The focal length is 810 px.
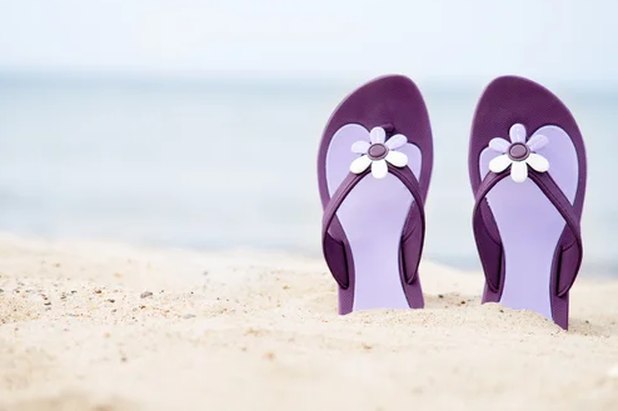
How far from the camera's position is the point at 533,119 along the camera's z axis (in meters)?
2.83

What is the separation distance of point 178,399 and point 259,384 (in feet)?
0.51

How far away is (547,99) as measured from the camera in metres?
2.82

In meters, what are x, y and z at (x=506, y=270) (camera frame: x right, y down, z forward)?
(0.66, 0.22, 2.75)

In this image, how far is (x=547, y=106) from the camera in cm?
282

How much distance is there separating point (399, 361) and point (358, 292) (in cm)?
110

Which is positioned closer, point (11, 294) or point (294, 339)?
point (294, 339)

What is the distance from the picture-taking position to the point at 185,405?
137 centimetres

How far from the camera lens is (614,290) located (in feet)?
10.4

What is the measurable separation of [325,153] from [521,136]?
0.68m

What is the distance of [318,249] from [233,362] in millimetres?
3134

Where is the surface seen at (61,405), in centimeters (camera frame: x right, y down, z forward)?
(-41, 33, 135)

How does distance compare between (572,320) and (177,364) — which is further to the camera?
(572,320)

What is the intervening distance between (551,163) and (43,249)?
209 centimetres

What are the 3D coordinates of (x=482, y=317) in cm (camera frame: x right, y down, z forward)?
(48, 31, 227)

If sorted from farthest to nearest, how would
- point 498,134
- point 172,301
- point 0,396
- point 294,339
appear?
1. point 498,134
2. point 172,301
3. point 294,339
4. point 0,396

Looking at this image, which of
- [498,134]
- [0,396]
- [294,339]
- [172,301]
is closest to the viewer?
[0,396]

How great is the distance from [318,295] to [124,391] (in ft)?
5.00

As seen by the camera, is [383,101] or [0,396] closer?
[0,396]

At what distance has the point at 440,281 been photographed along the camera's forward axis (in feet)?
10.9

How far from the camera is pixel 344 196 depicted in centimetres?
269

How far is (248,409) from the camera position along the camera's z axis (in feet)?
4.52

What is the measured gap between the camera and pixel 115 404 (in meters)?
1.35
